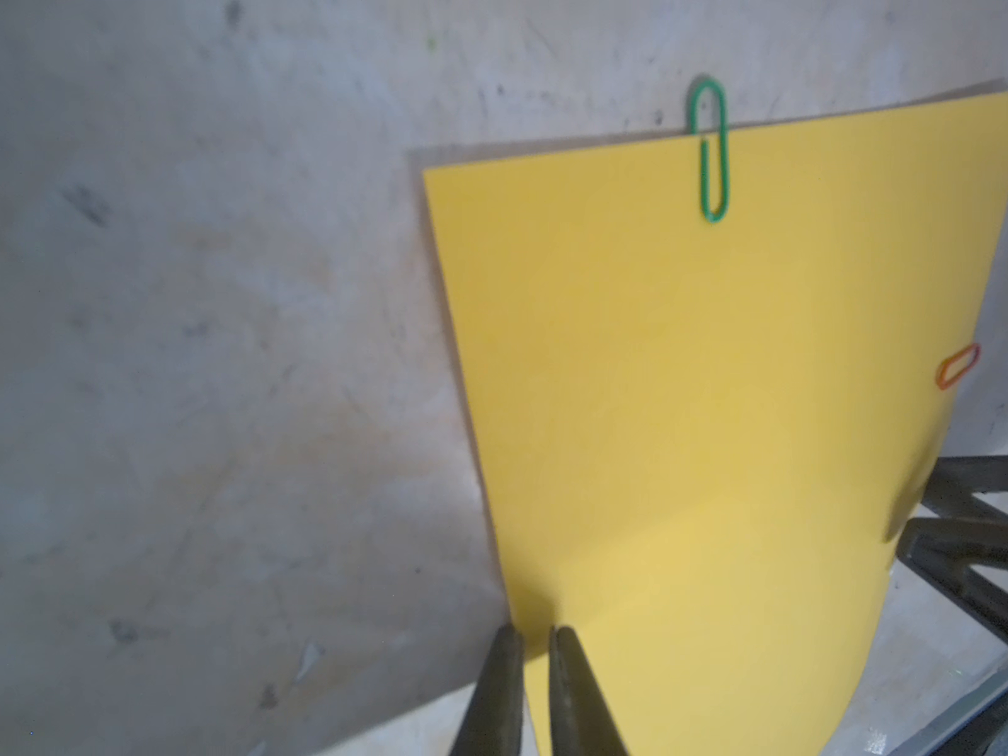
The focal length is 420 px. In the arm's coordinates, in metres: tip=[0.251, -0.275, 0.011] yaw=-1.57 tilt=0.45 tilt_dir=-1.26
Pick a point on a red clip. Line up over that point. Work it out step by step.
Red clip: at (972, 350)
Going straight down, the gripper lands at: (524, 640)
Gap right in the image ≈ 0.149 m
Gap up in the image ≈ 0.049 m
Image right, in the arm's axes = (cos(yaw), sin(yaw)) = (cos(-1.57), sin(-1.57)) = (0.001, -1.000)
Image up, in the arm's axes = (-sin(yaw), cos(yaw)) = (1.000, 0.001)
Move = gap right × image right + gap up × image up = 0.149 × (0.001, -1.000) + 0.049 × (1.000, 0.001) = (0.049, -0.149) m
New position = tip + move = (0.251, -0.275) + (0.049, -0.149) = (0.300, -0.424) m
Length of the move = √(0.049² + (-0.149)²) = 0.157 m
Already lined up (within 0.02 m)? 0.157 ≥ 0.02, so no
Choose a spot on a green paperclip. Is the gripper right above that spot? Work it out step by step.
Green paperclip: at (707, 82)
Going straight down, the gripper lands at: (524, 640)
Gap right in the image ≈ 0.032 m
Gap up in the image ≈ 0.102 m
Image right, in the arm's axes = (cos(yaw), sin(yaw)) = (cos(-1.57), sin(-1.57)) = (0.001, -1.000)
Image up, in the arm's axes = (-sin(yaw), cos(yaw)) = (1.000, 0.001)
Move = gap right × image right + gap up × image up = 0.032 × (0.001, -1.000) + 0.102 × (1.000, 0.001) = (0.102, -0.032) m
New position = tip + move = (0.251, -0.275) + (0.102, -0.032) = (0.353, -0.307) m
Length of the move = √(0.102² + (-0.032)²) = 0.107 m
Lined up (within 0.02 m)? 0.107 ≥ 0.02, so no
